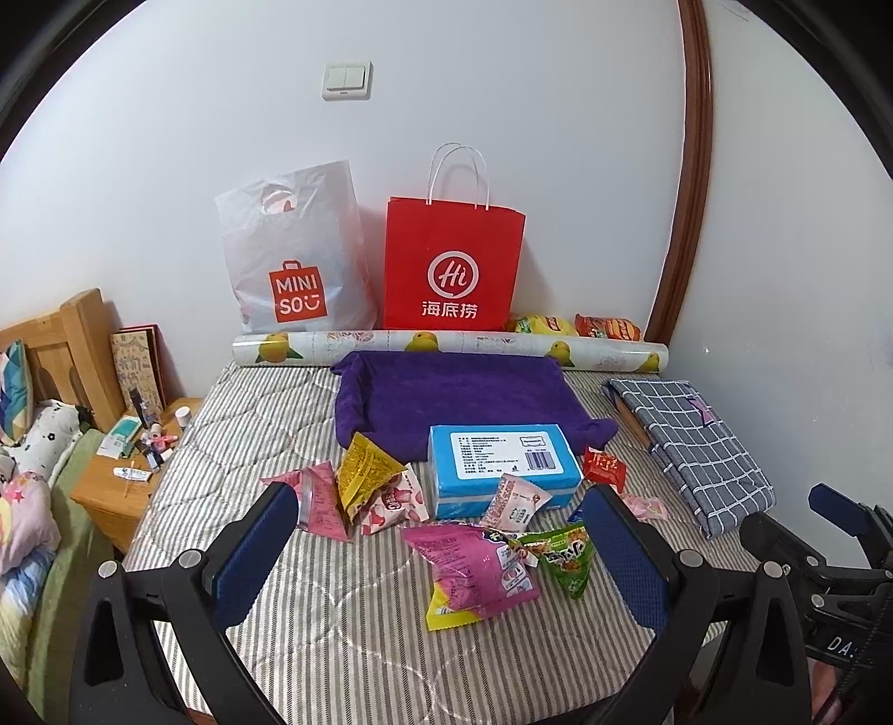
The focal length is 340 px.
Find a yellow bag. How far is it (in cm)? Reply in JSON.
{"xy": [362, 469], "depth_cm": 32.0}
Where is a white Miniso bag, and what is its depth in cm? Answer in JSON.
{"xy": [296, 250], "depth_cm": 46.1}
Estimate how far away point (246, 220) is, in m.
0.425
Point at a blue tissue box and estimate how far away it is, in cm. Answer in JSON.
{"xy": [501, 465], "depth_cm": 33.8}
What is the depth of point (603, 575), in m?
0.291
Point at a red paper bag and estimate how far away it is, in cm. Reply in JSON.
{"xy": [452, 261], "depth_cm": 53.8}
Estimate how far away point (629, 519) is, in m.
0.082
